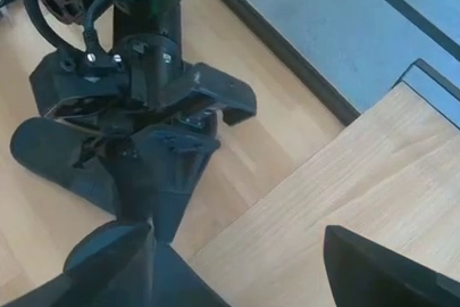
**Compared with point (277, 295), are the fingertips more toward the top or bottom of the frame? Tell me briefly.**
The fingertips are closer to the top edge than point (277, 295).

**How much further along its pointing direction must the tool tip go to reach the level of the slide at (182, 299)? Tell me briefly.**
135 millimetres more.

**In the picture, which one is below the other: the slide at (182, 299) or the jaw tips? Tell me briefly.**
The slide at (182, 299) appears below the jaw tips in the picture.

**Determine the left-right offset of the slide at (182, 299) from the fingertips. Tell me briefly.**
About 33 millimetres left, I think.

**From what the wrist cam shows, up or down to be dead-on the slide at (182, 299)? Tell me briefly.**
Down, toward the slide at (182, 299).

